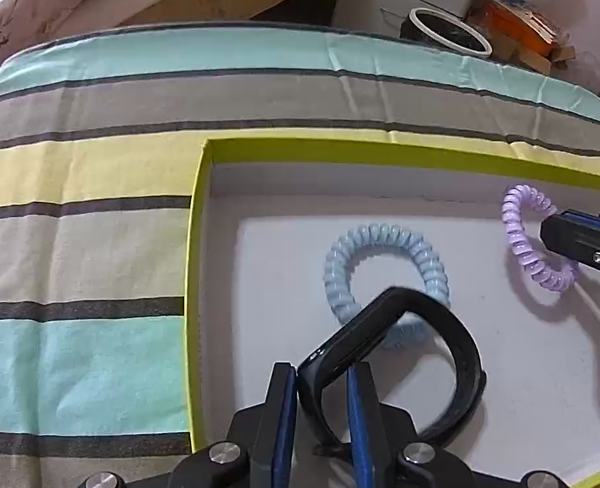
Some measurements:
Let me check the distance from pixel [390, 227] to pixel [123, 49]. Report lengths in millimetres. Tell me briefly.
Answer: A string stretched from pixel [390, 227] to pixel [123, 49] would measure 212 mm.
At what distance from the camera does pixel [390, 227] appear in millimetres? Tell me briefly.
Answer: The camera is separated from pixel [390, 227] by 175 mm.
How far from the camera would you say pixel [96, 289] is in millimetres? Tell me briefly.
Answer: In this image, the depth of pixel [96, 289] is roughly 145 mm.
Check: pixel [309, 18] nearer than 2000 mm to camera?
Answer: yes
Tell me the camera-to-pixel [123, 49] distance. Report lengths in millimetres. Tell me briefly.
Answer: The z-distance from the camera to pixel [123, 49] is 235 mm.
